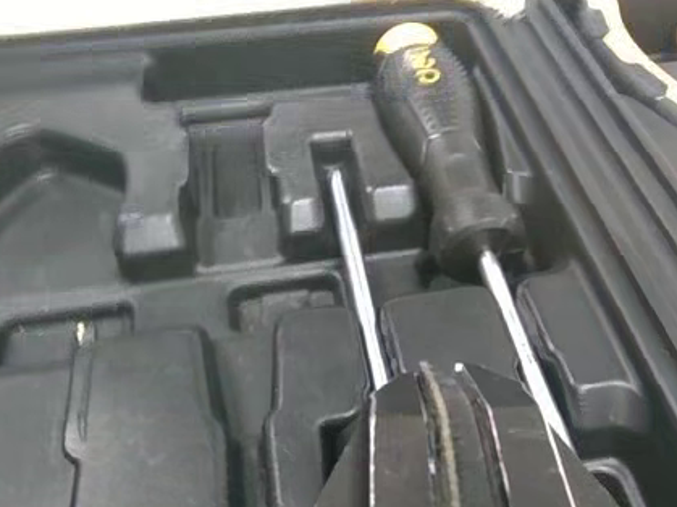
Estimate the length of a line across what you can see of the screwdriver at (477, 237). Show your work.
Actual size ≈ 2.0 cm
Edges: (434, 254), (521, 221)
Apparent size = √((521 - 434)² + (254 - 221)²) = 93 px
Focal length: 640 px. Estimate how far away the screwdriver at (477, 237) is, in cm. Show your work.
Distance from the camera = focal length · actual size / apparent size = 640 · 2.0 / 93 = 13.8 cm
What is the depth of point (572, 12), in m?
0.18
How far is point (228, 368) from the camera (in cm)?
11.9
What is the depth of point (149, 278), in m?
0.14
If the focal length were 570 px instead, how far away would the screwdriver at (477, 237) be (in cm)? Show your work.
Distance from the camera = focal length · actual size / apparent size = 570 · 2.0 / 93 = 12.3 cm
